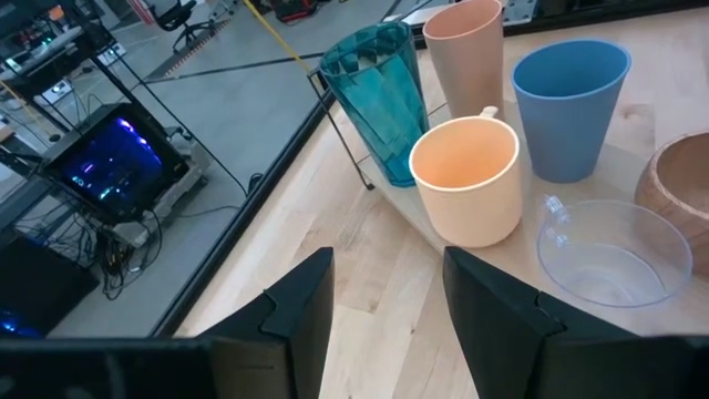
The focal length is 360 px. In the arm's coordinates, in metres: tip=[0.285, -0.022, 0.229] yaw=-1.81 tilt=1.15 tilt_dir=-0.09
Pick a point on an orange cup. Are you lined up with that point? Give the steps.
Orange cup: pixel (463, 160)
Where the gripper would land if lowered vertically: below the image
Gap right in the image ≈ 0.045 m
Gap up in the image ≈ 0.193 m
Image right, in the arm's axes = (cos(yaw), sin(yaw)) = (cos(-1.81), sin(-1.81)) = (-0.237, -0.972)
Image up, in the arm's axes = (-sin(yaw), cos(yaw)) = (0.972, -0.237)
Move = gap right * image right + gap up * image up = 0.045 * (-0.237, -0.972) + 0.193 * (0.972, -0.237) = (0.177, -0.089) m
Goal = tip + move = (0.285, -0.022) + (0.177, -0.089) = (0.462, -0.111) m
Length of the move = sqrt(0.177^2 + (-0.089)^2) = 0.198 m
Lined up (within 0.02 m)? 0.198 >= 0.02, so no
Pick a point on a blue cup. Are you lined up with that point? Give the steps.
Blue cup: pixel (569, 77)
Where the gripper would land if lowered vertically: below the image
Gap right in the image ≈ 0.149 m
Gap up in the image ≈ 0.233 m
Image right, in the arm's axes = (cos(yaw), sin(yaw)) = (cos(-1.81), sin(-1.81)) = (-0.237, -0.972)
Image up, in the arm's axes = (-sin(yaw), cos(yaw)) = (0.972, -0.237)
Move = gap right * image right + gap up * image up = 0.149 * (-0.237, -0.972) + 0.233 * (0.972, -0.237) = (0.191, -0.200) m
Goal = tip + move = (0.285, -0.022) + (0.191, -0.200) = (0.476, -0.222) m
Length of the move = sqrt(0.191^2 + (-0.200)^2) = 0.277 m
Lined up (within 0.02 m)? 0.277 >= 0.02, so no
